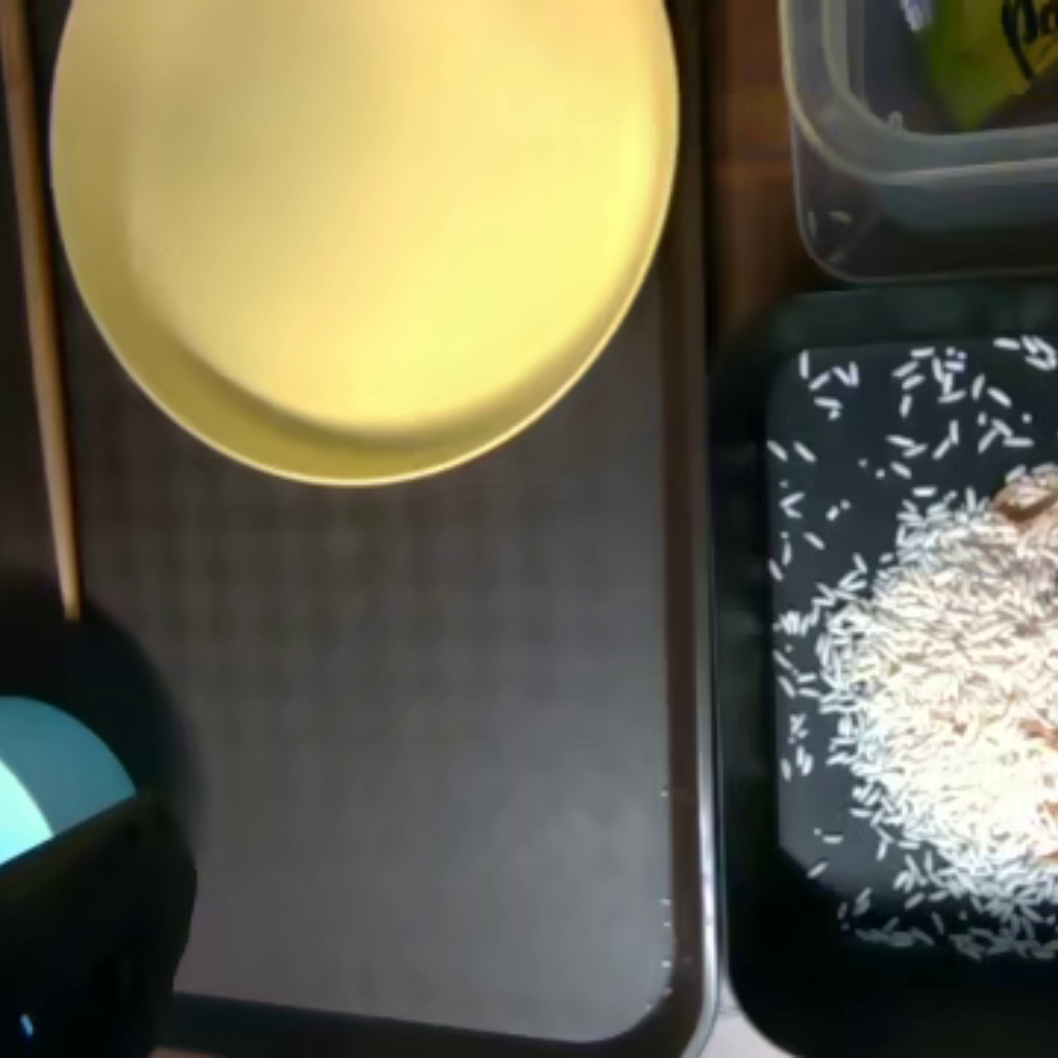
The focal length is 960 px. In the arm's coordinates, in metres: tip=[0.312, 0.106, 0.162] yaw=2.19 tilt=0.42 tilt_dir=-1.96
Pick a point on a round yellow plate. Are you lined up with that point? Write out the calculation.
Round yellow plate: at (365, 174)
Where the gripper would land: (786, 604)
Offset right in the image ≈ -0.123 m
Offset up in the image ≈ 0.121 m
Image right, in the arm's axes = (cos(yaw), sin(yaw)) = (cos(2.19), sin(2.19)) = (-0.580, 0.814)
Image up, in the arm's axes = (-sin(yaw), cos(yaw)) = (-0.814, -0.580)
Move = offset right · image right + offset up · image up = -0.123 · (-0.580, 0.814) + 0.121 · (-0.814, -0.580) = (-0.027, -0.170) m
Target = tip + move = (0.312, 0.106) + (-0.027, -0.170) = (0.285, -0.064) m
Length of the move = √((-0.027)² + (-0.170)²) = 0.172 m
Lined up (within 0.02 m)? 0.172 ≥ 0.02, so no
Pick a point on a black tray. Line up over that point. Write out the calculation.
Black tray: at (386, 665)
Where the gripper would land: (786, 604)
Offset right in the image ≈ -0.121 m
Offset up in the image ≈ -0.025 m
Image right, in the arm's axes = (cos(yaw), sin(yaw)) = (cos(2.19), sin(2.19)) = (-0.580, 0.814)
Image up, in the arm's axes = (-sin(yaw), cos(yaw)) = (-0.814, -0.580)
Move = offset right · image right + offset up · image up = -0.121 · (-0.580, 0.814) + (-0.025) · (-0.814, -0.580) = (0.091, -0.084) m
Target = tip + move = (0.312, 0.106) + (0.091, -0.084) = (0.403, 0.022) m
Length of the move = √(0.091² + (-0.084)²) = 0.124 m
Already lined up (within 0.02 m)? 0.124 ≥ 0.02, so no
